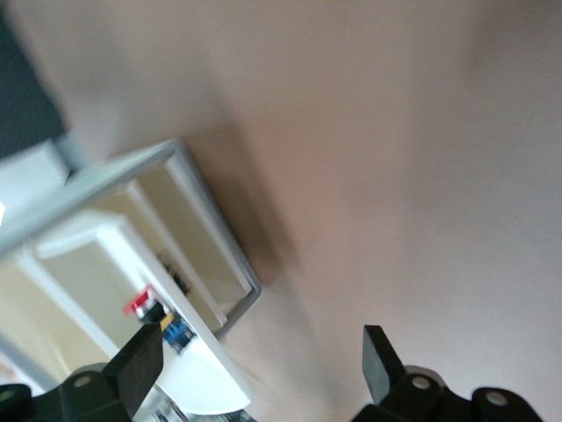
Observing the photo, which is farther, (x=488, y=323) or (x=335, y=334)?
(x=335, y=334)

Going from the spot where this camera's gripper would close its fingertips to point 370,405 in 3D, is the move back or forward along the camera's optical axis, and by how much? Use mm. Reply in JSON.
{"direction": "back", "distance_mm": 76}

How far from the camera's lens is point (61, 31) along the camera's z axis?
485 millimetres

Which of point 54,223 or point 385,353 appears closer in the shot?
point 385,353

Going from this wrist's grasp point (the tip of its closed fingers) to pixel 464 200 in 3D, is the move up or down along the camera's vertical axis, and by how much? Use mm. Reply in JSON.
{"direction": "up", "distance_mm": 73}

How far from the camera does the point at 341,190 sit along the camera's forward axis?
1.069 feet

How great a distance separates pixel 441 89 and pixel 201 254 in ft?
1.304

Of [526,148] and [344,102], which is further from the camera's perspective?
[344,102]

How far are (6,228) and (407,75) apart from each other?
44.4 centimetres

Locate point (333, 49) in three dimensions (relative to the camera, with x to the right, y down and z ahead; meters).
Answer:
(0.036, -0.120, 0.247)

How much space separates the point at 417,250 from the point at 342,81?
163 mm

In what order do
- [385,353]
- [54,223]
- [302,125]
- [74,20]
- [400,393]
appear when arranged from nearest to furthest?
[400,393], [385,353], [302,125], [54,223], [74,20]

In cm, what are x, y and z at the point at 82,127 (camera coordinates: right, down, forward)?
(-39.0, -17.0, 65.5)

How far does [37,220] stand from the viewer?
366 millimetres

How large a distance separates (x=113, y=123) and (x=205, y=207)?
225mm

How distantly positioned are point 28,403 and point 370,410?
0.099 meters

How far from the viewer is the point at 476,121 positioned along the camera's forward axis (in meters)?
0.216

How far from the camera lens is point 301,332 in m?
0.585

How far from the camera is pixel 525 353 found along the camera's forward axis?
0.995 ft

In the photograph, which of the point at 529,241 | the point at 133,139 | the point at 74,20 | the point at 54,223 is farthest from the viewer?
the point at 133,139

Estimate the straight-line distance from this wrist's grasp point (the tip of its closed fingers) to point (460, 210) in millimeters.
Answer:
186

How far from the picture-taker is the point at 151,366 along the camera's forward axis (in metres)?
0.140

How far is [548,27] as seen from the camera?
17.0cm

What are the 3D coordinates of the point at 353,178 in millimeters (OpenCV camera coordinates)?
(63, -33, 307)

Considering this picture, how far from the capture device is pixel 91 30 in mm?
431

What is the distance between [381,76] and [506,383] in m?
0.328

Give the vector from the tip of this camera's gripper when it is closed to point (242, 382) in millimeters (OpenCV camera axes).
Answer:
(-44, 162, 287)
